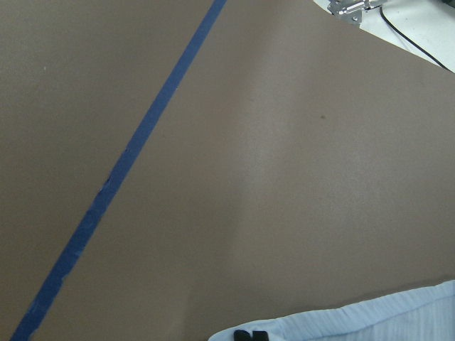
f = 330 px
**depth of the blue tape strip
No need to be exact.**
18 cm

